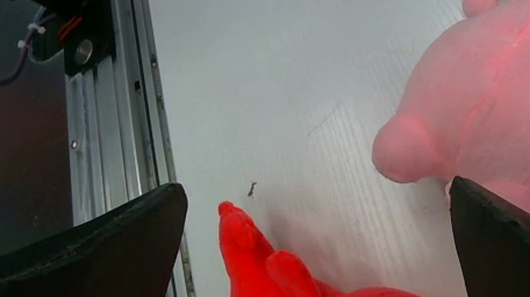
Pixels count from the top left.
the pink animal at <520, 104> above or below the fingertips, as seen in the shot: above
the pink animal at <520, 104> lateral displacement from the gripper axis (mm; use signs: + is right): 91
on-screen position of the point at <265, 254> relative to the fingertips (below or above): below
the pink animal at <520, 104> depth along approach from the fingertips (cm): 6.2
